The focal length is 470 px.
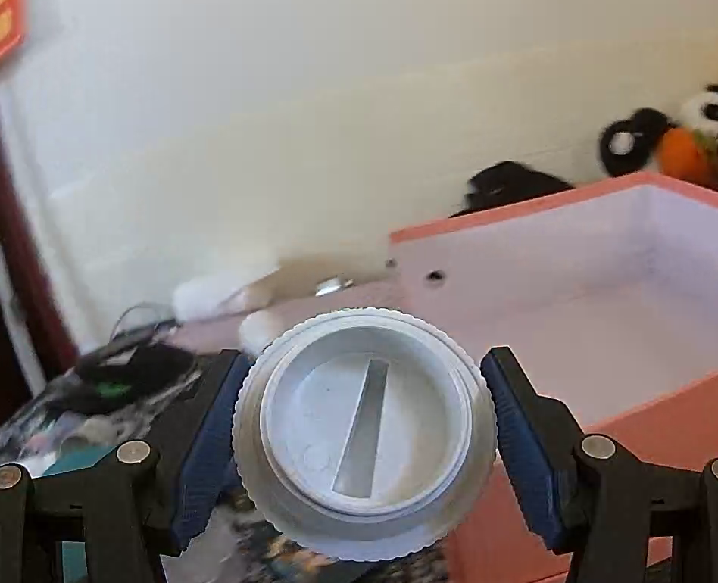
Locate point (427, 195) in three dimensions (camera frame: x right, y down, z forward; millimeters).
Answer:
(117, -162, 776)

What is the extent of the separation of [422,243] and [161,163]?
573mm

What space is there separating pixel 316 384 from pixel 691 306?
18.23 inches

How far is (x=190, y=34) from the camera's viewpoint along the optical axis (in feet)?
2.29

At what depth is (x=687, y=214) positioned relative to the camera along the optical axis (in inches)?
15.47

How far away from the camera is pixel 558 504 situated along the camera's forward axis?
6.9cm

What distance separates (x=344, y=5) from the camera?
66.5cm

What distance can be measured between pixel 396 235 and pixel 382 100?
36.3cm

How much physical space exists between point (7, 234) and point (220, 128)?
60.0cm

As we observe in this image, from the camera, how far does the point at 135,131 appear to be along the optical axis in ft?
2.53

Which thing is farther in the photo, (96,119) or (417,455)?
(96,119)

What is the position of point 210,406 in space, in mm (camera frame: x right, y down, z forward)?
(-31, 24, 92)

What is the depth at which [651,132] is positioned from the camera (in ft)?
1.85

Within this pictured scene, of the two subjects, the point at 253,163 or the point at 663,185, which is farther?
the point at 253,163

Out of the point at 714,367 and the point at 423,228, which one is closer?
the point at 714,367

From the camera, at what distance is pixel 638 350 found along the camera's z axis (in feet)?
1.24

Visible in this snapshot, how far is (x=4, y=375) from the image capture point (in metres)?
1.10
